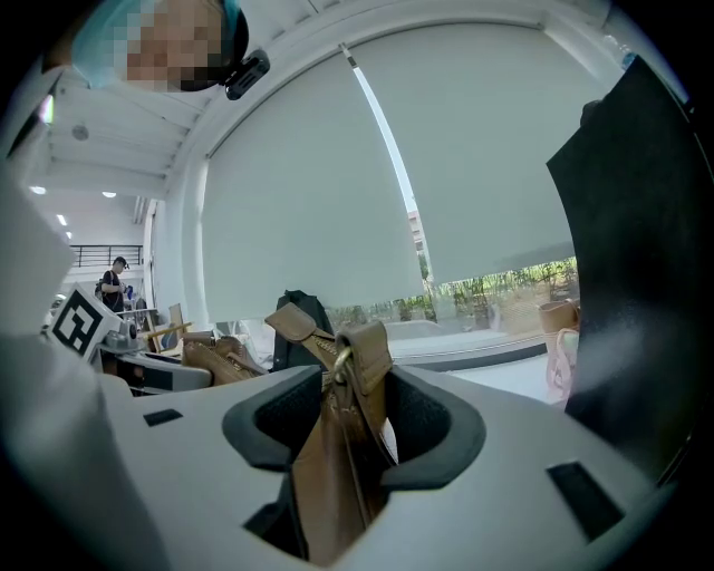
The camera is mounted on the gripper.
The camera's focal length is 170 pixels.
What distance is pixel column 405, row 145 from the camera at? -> 22.8 in
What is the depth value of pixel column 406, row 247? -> 25.4 in
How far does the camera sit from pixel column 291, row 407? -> 2.7 in
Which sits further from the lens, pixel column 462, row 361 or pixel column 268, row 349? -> pixel column 268, row 349
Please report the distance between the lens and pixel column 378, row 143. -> 25.2 in
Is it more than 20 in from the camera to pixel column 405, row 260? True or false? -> true
